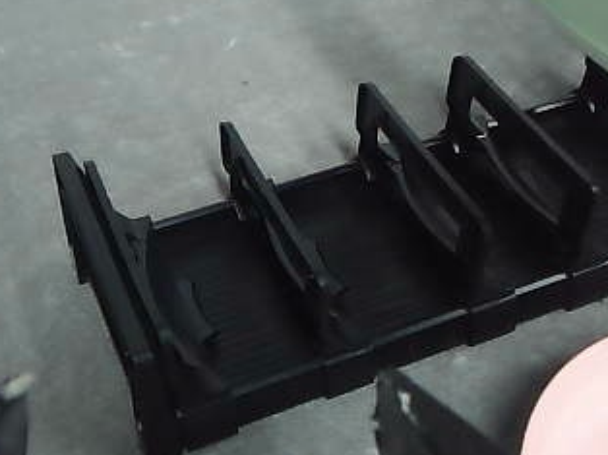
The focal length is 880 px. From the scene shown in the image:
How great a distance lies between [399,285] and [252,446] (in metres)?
0.108

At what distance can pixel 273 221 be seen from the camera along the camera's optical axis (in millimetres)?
377

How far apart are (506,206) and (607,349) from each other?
10.1cm

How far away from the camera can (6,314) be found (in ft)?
1.363

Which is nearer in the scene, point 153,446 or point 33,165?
point 153,446

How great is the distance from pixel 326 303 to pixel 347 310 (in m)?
0.068

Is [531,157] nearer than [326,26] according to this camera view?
Yes

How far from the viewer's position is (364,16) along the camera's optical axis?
593mm

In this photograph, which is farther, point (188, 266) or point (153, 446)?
point (188, 266)

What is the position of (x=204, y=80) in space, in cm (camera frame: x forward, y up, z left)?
(54.1, 9.2, 6.2)

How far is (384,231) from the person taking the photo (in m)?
0.453

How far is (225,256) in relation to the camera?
1.437 ft

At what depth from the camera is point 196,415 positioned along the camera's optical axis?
0.363m

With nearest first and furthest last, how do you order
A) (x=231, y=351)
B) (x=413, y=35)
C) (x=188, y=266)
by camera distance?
(x=231, y=351) → (x=188, y=266) → (x=413, y=35)

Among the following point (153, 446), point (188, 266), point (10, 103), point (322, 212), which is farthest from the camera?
point (10, 103)

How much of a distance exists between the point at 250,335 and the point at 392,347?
0.064m

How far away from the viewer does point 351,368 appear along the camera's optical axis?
39.2cm

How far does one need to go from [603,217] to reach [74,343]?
26.8cm

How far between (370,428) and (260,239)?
10.6 centimetres

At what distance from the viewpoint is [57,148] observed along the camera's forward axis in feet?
1.620

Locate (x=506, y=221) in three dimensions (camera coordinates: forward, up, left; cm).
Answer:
(45.1, 0.3, -9.9)

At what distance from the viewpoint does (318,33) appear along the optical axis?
57.7cm

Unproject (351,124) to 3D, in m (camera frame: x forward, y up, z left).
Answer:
(0.520, 0.060, -0.028)
